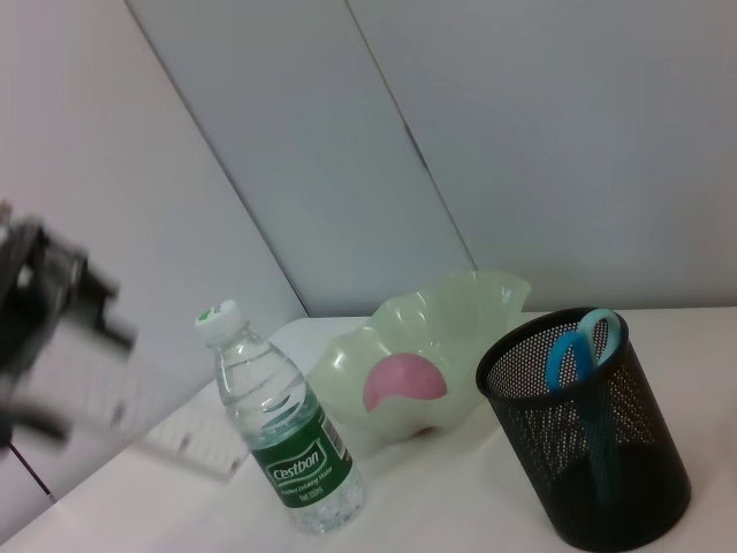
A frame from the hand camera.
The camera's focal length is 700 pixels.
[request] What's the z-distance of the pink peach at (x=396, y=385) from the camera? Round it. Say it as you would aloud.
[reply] Fifty-four centimetres
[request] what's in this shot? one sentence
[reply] A Cestbon water bottle, a wavy pale green bowl with a pink round object in it, and a black mesh holder with blue-handled items stand on a white surface, with part of a blurry gripper at the left.
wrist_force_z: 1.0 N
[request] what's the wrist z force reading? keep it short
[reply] 1.0 N
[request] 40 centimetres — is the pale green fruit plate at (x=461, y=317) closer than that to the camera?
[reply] No
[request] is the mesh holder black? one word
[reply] Yes
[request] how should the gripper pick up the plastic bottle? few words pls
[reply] Gently around the body, without squeezing hard
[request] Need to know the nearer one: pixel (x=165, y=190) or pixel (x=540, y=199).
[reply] Pixel (x=540, y=199)
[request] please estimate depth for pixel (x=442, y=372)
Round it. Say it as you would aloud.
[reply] Sixty-three centimetres
